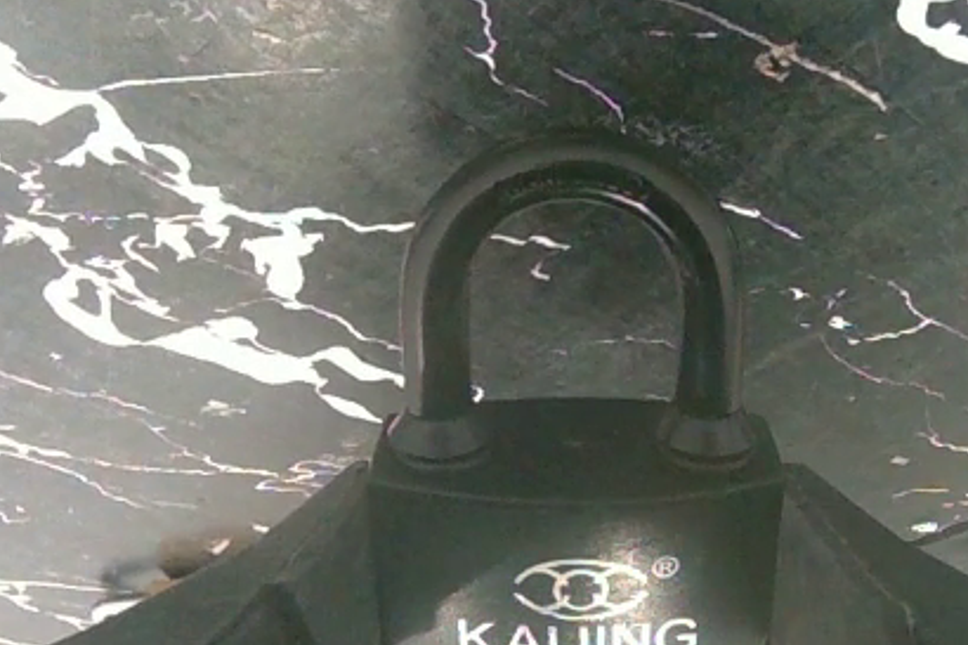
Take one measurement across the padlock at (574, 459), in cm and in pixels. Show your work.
Actual span ~ 5.3 cm
Edge pixels: (374, 459), (777, 459)
Span in pixels = 777 - 374 = 403 px
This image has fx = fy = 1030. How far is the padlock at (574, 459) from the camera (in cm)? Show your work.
Depth = focal length * actual span / span in pixels = 1030 * 5.3 / 403 = 13.5 cm
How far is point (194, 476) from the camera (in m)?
0.233
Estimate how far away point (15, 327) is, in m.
0.182
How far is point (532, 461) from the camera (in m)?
0.133
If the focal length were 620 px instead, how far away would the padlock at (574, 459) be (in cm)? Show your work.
Depth = focal length * actual span / span in pixels = 620 * 5.3 / 403 = 8.2 cm
